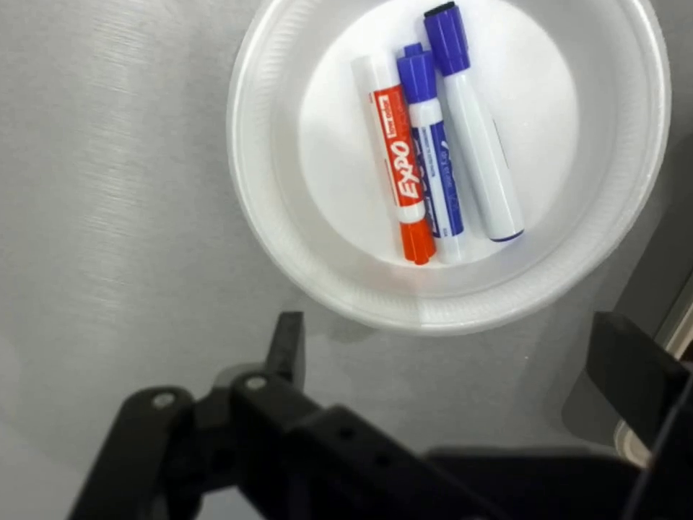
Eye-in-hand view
The range offset of the spot at (x=674, y=158) beyond the spot at (x=206, y=401) is 18.3 centimeters.
From the look of it, the spot at (x=192, y=461) is 11.0 centimeters from the camera.
The real-world distance between the blue cap at (x=448, y=42) and the round white plate at (x=249, y=144) is approximately 11.5 centimeters.
Seen from the camera, of the round white plate at (x=249, y=144) and the spot at (x=372, y=328) the further one is the spot at (x=372, y=328).
